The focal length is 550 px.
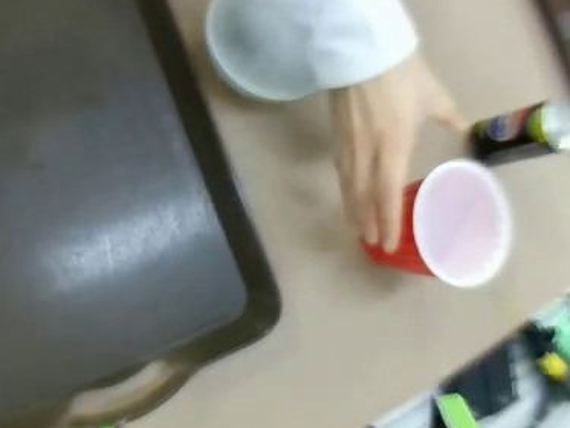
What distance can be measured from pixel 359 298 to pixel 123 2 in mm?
345

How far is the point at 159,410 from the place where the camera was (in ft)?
1.430

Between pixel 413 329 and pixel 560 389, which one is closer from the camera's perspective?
pixel 413 329

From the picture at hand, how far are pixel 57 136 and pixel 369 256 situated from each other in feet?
0.988

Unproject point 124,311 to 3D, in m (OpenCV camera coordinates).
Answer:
(-0.129, 0.079, 0.429)

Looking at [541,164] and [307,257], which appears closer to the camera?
[307,257]

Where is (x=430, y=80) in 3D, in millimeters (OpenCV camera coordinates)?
(105, -96, 384)

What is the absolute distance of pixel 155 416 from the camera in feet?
1.423

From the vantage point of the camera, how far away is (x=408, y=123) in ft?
1.220

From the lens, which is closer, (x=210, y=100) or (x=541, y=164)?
(x=210, y=100)

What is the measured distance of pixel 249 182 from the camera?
1.599 feet

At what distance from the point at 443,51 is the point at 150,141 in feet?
1.096

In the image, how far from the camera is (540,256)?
0.603 meters

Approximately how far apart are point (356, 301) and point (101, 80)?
0.304 meters

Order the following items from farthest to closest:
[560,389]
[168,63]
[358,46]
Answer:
[560,389]
[168,63]
[358,46]

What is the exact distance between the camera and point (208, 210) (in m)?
0.468

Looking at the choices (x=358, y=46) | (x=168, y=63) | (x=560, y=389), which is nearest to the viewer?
(x=358, y=46)

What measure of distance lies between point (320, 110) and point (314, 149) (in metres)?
0.039

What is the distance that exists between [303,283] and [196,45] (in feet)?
0.770

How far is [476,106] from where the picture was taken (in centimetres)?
58.7

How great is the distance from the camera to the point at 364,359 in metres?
0.509

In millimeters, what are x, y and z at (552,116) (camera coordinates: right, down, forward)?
(245, -88, 462)

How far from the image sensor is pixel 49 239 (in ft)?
1.325
